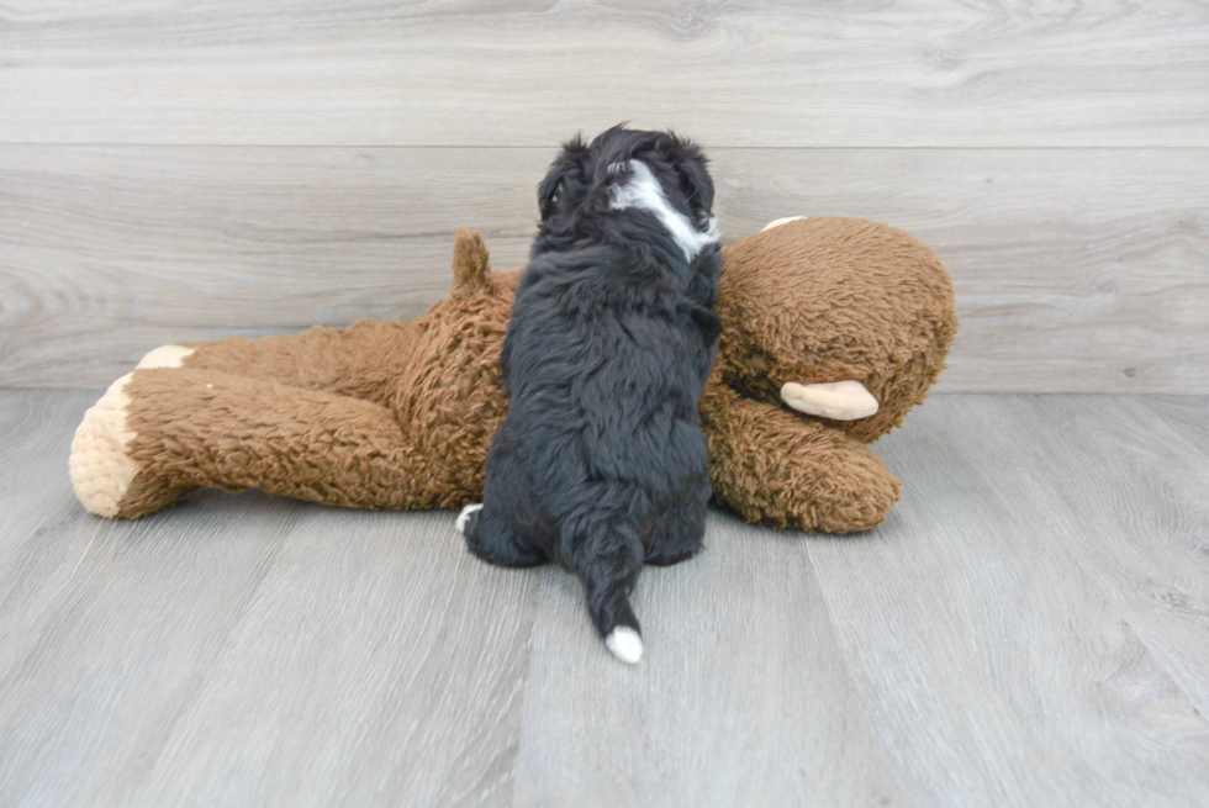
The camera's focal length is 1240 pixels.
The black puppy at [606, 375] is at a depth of 69.2 cm.
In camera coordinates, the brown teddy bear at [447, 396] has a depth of 76.8 cm.
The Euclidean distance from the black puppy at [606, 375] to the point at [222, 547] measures 26.4 cm.
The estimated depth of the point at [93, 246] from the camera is 95.3 cm.
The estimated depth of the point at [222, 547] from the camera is 75.6 cm.
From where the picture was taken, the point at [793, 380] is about 77.0 cm away.
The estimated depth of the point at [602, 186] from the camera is 72.6 cm.
